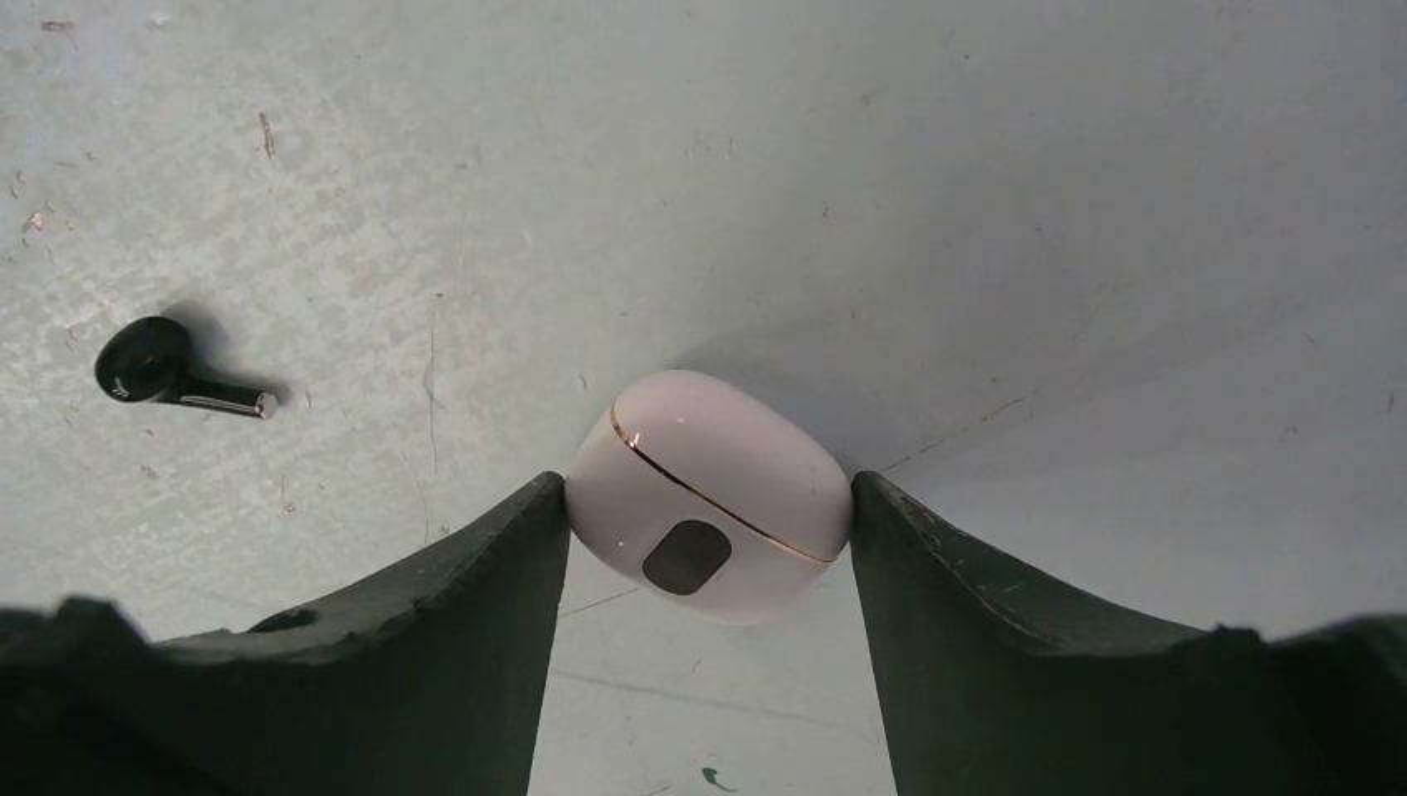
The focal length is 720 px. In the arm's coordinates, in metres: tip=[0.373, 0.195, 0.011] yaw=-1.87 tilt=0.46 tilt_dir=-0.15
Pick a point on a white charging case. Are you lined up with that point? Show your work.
White charging case: at (710, 509)
Spot straight below the gripper: (705, 484)
Gap right in the image: about 0.002 m
Gap up in the image: about 0.007 m, after correcting for the viewing angle (in raw pixels, the point is below the landing spot)
Image right, in the arm's axes = (cos(yaw), sin(yaw)) = (cos(-1.87), sin(-1.87)) = (-0.295, -0.956)
Image up, in the arm's axes = (-sin(yaw), cos(yaw)) = (0.956, -0.295)
Move = gap right * image right + gap up * image up = 0.002 * (-0.295, -0.956) + 0.007 * (0.956, -0.295) = (0.006, -0.004) m
Goal = tip + move = (0.373, 0.195) + (0.006, -0.004) = (0.379, 0.191) m
Distance to move = sqrt(0.006^2 + (-0.004)^2) = 0.007 m
Lined up (within 0.02 m)? 0.007 < 0.02, so yes
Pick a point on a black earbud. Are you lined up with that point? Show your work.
Black earbud: at (148, 352)
Spot straight below the gripper: (705, 484)
Gap right in the image: about -0.112 m
Gap up in the image: about 0.029 m
Image right, in the arm's axes = (cos(yaw), sin(yaw)) = (cos(-1.87), sin(-1.87)) = (-0.295, -0.956)
Image up, in the arm's axes = (-sin(yaw), cos(yaw)) = (0.956, -0.295)
Move = gap right * image right + gap up * image up = -0.112 * (-0.295, -0.956) + 0.029 * (0.956, -0.295) = (0.061, 0.099) m
Goal = tip + move = (0.373, 0.195) + (0.061, 0.099) = (0.434, 0.294) m
Distance to move = sqrt(0.061^2 + 0.099^2) = 0.116 m
Lined up (within 0.02 m)? 0.116 >= 0.02, so no
